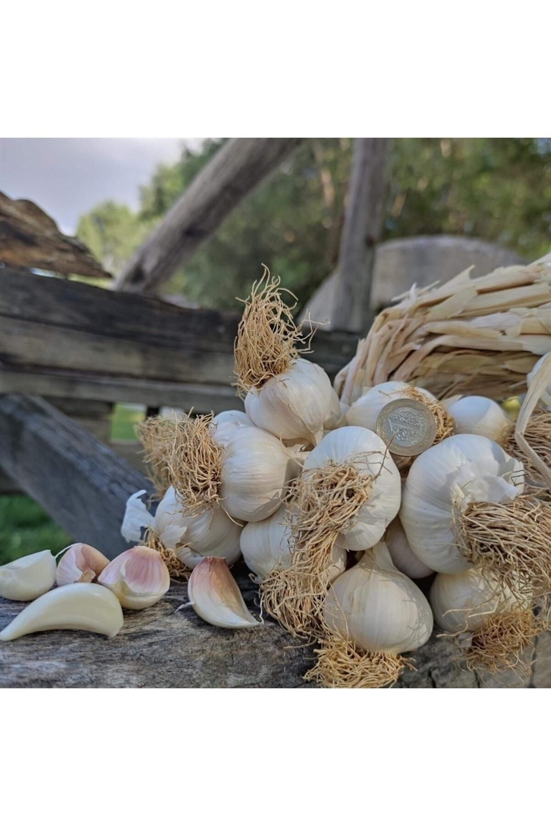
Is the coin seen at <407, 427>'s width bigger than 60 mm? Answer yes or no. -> no
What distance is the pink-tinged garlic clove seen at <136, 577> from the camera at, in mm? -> 346
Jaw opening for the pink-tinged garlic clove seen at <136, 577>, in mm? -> 27
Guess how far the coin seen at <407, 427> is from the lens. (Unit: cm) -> 35.6
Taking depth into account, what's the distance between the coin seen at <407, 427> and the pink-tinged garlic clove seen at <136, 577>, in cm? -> 13.2
